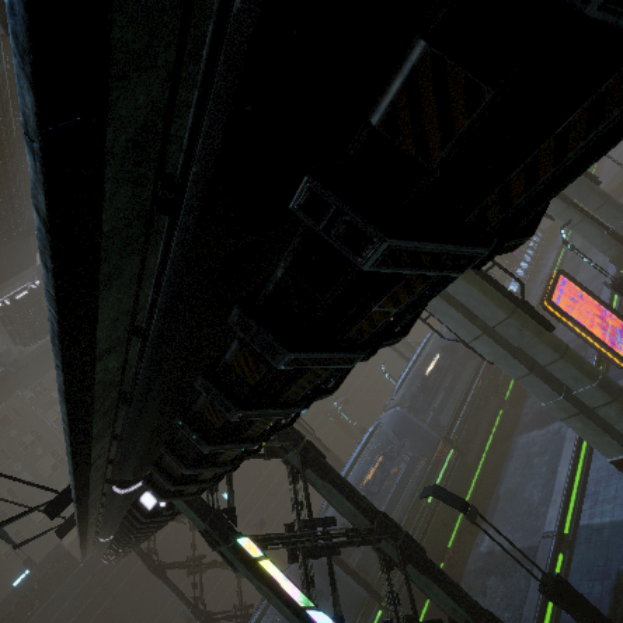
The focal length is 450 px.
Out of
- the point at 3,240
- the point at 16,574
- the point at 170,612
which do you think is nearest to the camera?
the point at 3,240

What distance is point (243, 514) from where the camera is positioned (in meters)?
35.5

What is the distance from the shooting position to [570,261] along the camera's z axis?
3819cm

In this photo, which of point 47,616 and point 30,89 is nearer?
point 30,89

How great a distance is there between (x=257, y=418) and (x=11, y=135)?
77.5 feet

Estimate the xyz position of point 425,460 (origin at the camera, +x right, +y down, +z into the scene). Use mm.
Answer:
(5621, 7476, 24379)

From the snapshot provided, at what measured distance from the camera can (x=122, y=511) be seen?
13.3m

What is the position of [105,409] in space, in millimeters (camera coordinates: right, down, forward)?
(-2951, 1369, 6238)

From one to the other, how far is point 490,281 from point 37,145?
13858mm

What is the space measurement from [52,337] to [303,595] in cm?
761

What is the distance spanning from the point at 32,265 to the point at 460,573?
106ft

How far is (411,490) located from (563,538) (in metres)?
7.53

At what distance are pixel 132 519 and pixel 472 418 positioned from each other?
63.0ft

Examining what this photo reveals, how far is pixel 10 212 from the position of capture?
77.7 feet

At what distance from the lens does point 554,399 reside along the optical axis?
49.6 feet

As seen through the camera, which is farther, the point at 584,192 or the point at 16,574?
the point at 16,574

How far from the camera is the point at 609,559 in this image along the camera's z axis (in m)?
14.6

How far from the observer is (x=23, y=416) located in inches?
1644

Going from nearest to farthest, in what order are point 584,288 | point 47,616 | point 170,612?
point 584,288 < point 47,616 < point 170,612

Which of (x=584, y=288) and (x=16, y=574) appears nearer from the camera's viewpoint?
(x=584, y=288)

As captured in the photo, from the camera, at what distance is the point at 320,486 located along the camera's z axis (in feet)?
38.4

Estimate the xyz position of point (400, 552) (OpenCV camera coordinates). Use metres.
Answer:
(1.92, 5.39, 10.95)

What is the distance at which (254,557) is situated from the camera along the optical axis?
921cm
